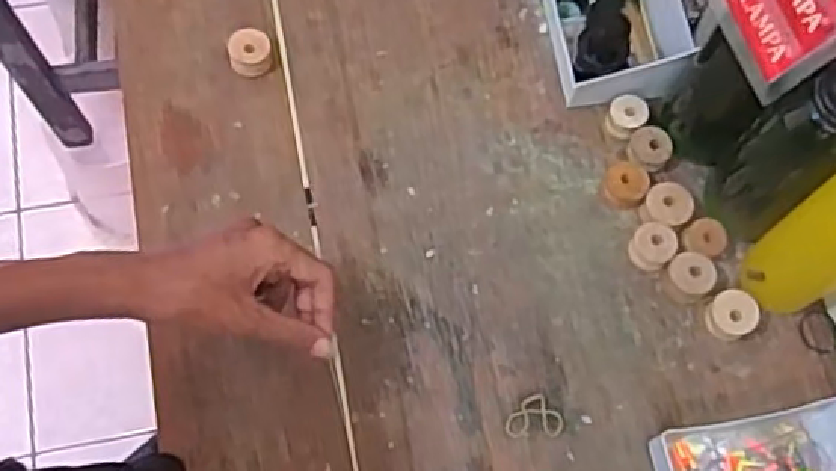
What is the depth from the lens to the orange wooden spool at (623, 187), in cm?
68.7
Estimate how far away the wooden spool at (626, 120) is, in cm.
70.7
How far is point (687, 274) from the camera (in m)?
0.65
